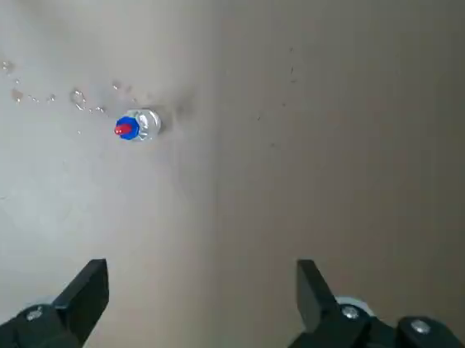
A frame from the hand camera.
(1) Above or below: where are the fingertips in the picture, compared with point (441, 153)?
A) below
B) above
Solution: A
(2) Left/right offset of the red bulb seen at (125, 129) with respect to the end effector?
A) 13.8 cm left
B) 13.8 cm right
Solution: A
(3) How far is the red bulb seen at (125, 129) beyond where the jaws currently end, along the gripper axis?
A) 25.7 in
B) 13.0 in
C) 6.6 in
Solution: B
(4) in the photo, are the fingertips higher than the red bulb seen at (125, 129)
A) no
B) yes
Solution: A
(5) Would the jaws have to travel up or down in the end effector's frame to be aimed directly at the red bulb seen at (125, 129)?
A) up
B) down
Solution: A
